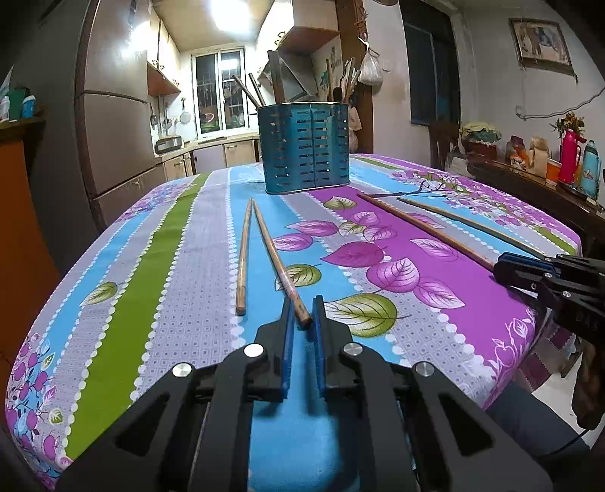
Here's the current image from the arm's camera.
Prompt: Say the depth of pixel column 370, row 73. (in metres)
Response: 1.079 meters

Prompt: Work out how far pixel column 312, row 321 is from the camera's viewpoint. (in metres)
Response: 0.121 meters

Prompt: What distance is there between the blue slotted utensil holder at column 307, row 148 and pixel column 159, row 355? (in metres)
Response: 0.319 meters

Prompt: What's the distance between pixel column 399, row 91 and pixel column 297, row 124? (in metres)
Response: 1.477 meters

